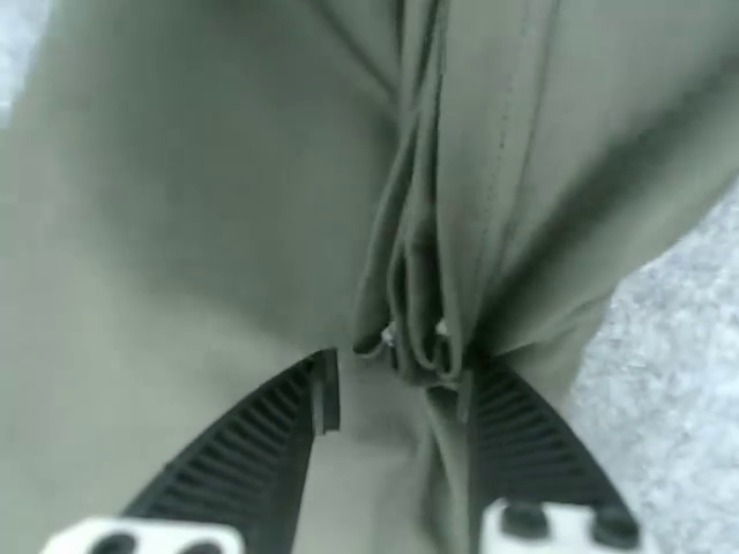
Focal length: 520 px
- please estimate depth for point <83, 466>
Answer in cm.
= 15.1
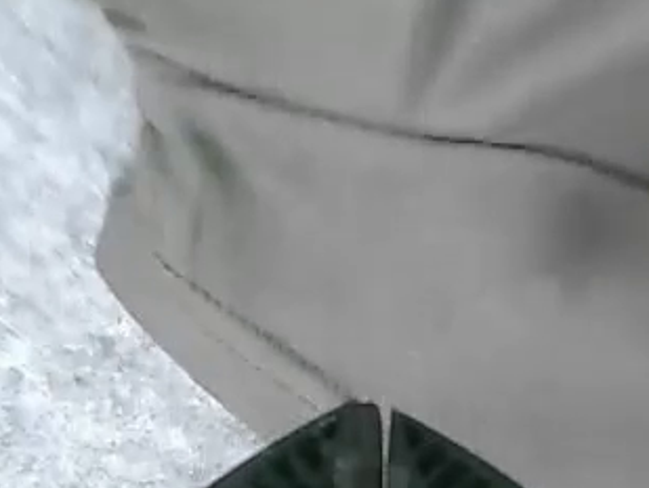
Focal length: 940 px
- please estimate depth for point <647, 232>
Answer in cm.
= 16.3
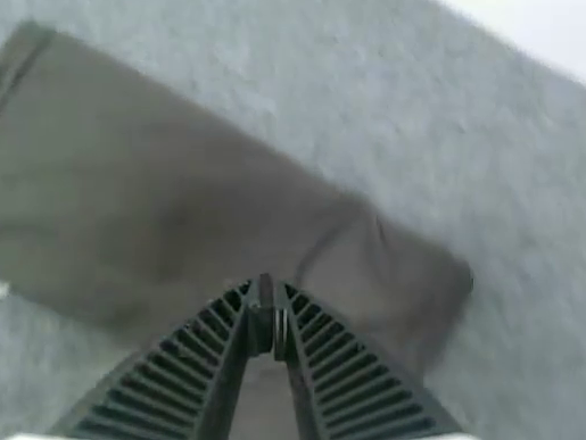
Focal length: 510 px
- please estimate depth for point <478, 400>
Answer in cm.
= 33.8
